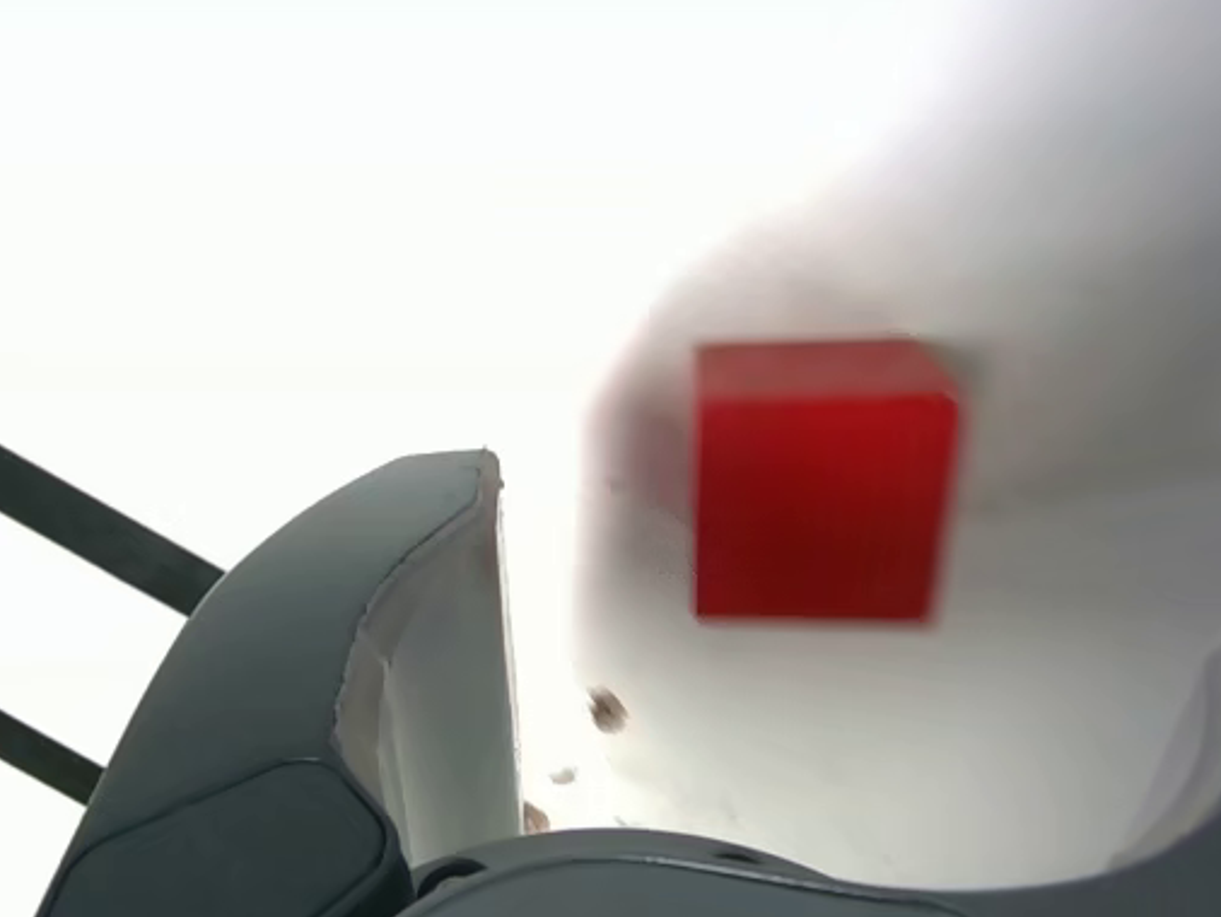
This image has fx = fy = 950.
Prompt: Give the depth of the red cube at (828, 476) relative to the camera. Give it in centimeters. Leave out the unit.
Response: 14.8

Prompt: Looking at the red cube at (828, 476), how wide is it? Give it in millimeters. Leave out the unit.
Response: 40

